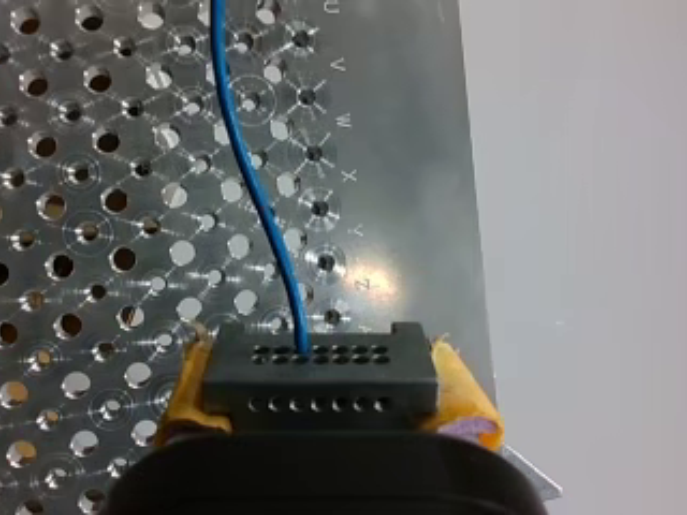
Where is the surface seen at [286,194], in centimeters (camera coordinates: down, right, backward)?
(-2.3, -2.0, -23.2)

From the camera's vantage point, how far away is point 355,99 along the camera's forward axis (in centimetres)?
23.8

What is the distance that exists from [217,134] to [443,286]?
0.330 ft

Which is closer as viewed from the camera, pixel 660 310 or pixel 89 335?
pixel 89 335

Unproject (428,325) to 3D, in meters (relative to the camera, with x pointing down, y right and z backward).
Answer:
(0.026, 0.032, -0.246)

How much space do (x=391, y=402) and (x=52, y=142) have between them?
0.514 ft

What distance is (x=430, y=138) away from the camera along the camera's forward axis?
24.6 cm

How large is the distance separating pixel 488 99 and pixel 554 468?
0.514 ft

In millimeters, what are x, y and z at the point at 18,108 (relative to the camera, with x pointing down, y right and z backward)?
(-49, -106, -208)

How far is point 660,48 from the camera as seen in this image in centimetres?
27.6

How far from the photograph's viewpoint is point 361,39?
0.782 ft

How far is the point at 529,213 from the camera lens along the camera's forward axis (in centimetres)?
26.6

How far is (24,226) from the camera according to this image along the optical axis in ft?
0.683

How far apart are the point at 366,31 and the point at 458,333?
118 mm

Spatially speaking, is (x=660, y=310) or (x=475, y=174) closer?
(x=475, y=174)

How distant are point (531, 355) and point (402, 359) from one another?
0.169 m

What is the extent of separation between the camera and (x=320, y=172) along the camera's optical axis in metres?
0.235

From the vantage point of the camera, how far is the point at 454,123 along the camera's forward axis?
0.814 feet

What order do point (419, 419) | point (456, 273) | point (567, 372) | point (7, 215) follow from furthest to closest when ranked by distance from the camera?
point (567, 372) → point (456, 273) → point (7, 215) → point (419, 419)

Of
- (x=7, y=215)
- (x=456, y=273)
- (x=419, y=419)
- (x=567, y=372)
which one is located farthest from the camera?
(x=567, y=372)

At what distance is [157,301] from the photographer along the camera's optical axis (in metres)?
0.219

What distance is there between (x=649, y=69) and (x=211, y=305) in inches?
7.94
